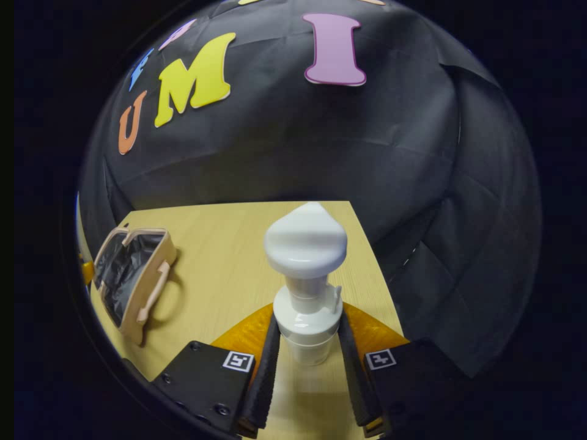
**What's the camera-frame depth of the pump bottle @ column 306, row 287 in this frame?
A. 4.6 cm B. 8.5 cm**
B

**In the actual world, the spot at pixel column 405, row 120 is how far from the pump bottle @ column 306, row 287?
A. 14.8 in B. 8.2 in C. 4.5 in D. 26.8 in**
D

